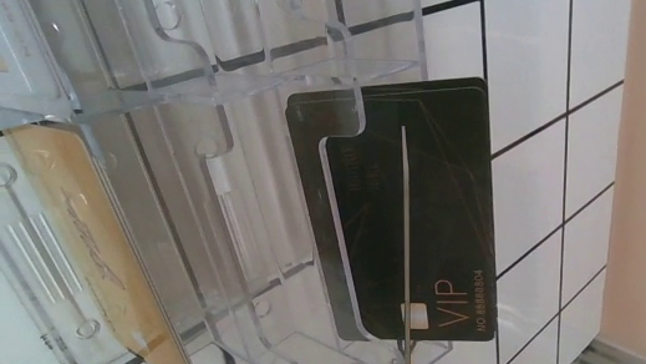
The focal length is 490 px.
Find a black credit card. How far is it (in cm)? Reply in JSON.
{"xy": [441, 115], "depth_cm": 12.5}
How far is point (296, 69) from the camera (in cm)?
20.7
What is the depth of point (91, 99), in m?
0.157
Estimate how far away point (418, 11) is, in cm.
24.6
